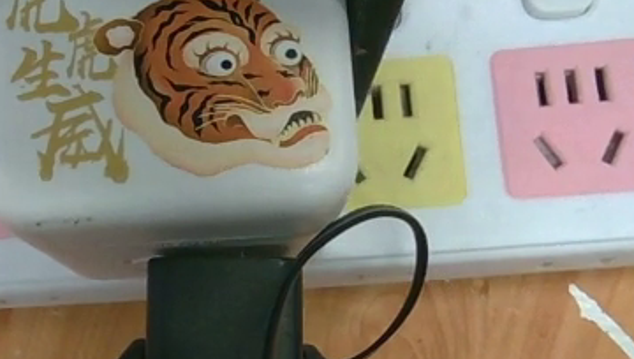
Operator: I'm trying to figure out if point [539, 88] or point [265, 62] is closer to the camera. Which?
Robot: point [265, 62]
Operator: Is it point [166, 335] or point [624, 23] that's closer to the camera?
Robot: point [166, 335]
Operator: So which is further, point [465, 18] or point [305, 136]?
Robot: point [465, 18]
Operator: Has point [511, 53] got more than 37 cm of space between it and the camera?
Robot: no
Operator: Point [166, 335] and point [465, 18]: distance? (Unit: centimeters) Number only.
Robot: 10.2
